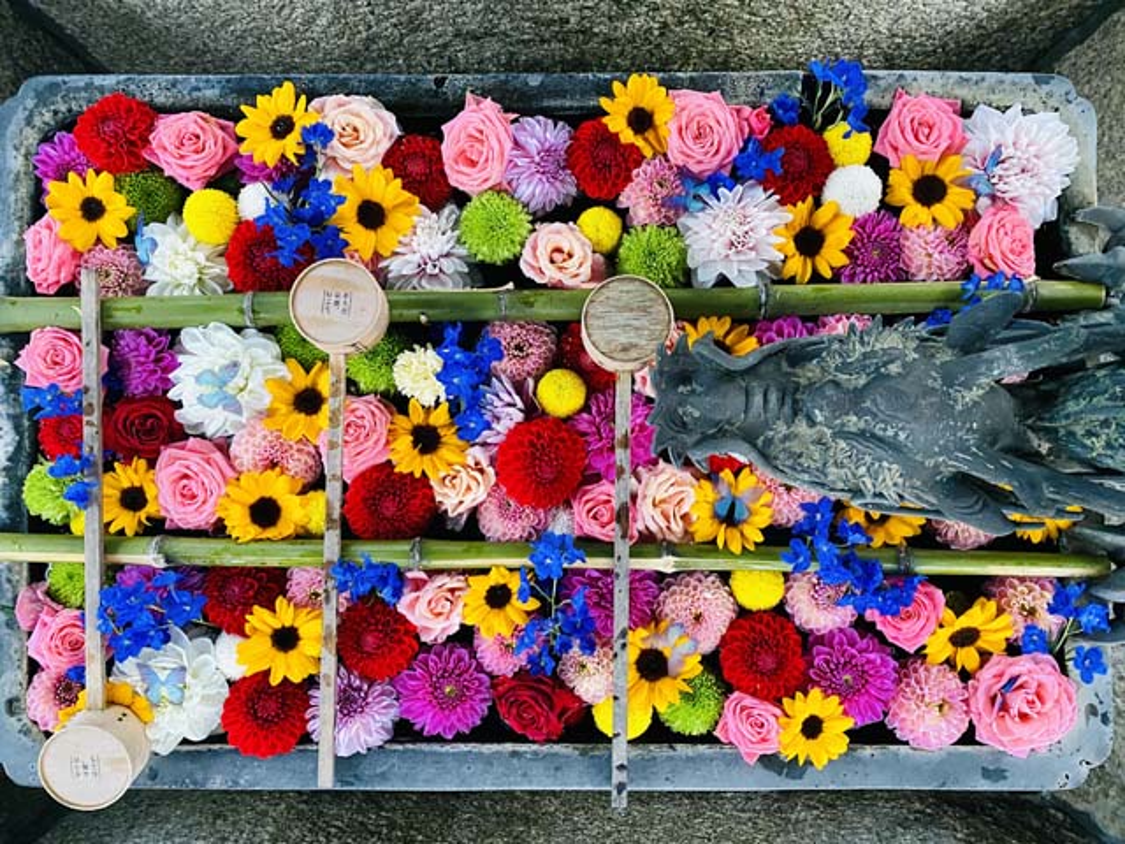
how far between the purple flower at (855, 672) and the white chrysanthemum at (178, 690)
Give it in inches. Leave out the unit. 22.8
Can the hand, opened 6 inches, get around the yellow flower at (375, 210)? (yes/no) Yes.
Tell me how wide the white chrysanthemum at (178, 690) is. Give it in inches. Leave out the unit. 3.8
